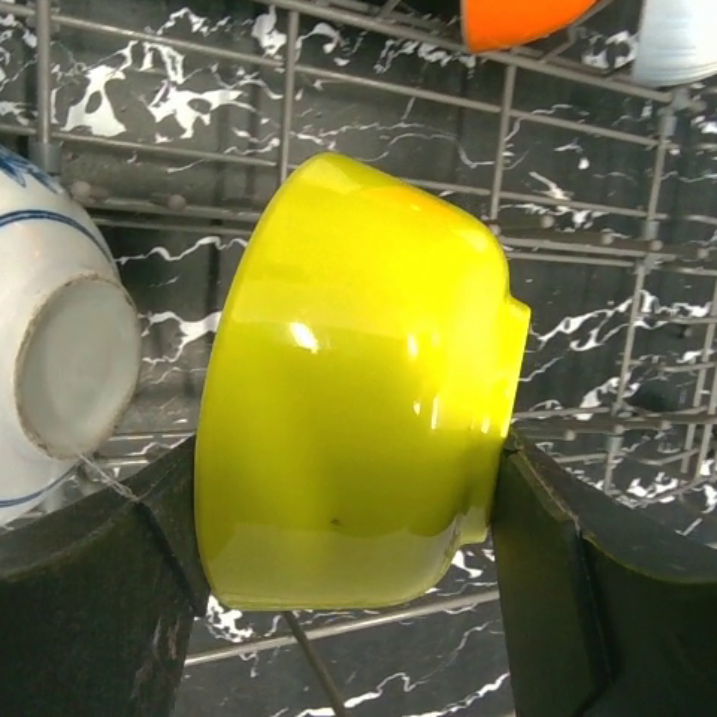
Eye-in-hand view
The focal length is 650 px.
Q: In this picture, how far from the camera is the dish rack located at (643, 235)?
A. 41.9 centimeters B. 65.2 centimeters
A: A.
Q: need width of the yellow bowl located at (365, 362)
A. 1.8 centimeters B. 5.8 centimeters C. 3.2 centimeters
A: B.
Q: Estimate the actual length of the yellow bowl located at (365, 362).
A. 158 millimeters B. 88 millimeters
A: B.
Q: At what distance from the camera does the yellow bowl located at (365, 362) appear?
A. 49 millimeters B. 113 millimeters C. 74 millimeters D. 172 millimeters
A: B.
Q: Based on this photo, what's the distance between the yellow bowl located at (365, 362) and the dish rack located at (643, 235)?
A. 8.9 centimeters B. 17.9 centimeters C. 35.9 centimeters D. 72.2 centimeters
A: C.
